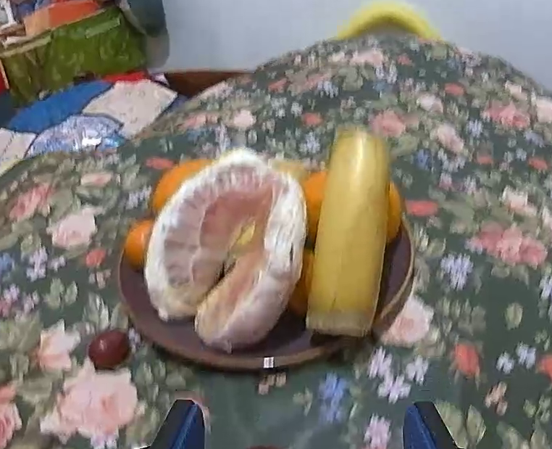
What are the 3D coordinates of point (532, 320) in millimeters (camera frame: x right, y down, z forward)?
(163, 56, 248)

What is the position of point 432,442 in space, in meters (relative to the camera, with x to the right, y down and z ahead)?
(0.035, 0.047, 0.086)

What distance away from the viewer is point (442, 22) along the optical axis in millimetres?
1285

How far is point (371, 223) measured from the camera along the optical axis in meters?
0.219

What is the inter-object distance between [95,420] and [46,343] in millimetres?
75

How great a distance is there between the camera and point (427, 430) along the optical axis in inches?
3.58

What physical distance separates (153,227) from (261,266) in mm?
80

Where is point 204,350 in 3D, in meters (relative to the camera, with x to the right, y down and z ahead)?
(-0.038, 0.066, 0.230)

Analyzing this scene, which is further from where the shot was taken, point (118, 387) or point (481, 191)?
point (481, 191)

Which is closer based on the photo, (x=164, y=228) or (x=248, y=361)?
(x=248, y=361)

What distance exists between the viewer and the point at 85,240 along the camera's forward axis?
335 millimetres

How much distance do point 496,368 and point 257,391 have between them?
13.3cm

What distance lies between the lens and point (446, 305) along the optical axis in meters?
0.256

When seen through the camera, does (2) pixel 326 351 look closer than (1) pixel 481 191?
Yes

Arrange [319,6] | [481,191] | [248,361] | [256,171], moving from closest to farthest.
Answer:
[248,361], [256,171], [481,191], [319,6]

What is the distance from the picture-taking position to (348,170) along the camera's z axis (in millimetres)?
229

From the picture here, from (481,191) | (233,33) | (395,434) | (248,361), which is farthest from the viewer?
(233,33)

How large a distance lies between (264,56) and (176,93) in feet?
2.194

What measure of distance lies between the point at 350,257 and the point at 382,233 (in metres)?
0.023

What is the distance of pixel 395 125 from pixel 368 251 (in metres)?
0.302

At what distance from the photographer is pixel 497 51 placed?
1.254 meters

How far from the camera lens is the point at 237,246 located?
0.881ft

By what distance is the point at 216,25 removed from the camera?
1.613 m
